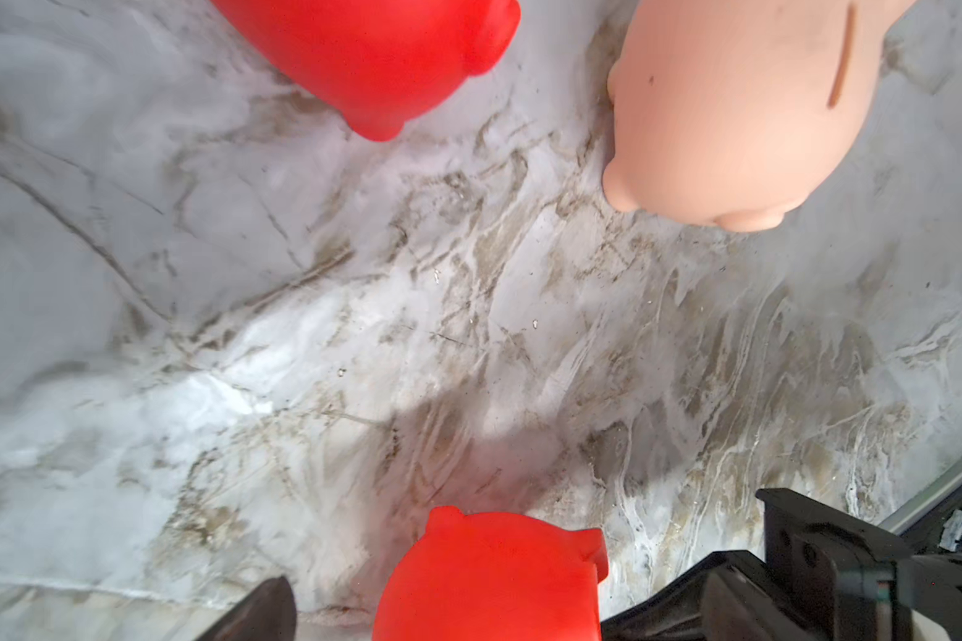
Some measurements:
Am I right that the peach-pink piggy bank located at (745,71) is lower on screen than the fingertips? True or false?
False.
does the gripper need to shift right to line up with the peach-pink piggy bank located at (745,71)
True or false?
True.
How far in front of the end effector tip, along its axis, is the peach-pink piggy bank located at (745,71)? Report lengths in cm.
11.7
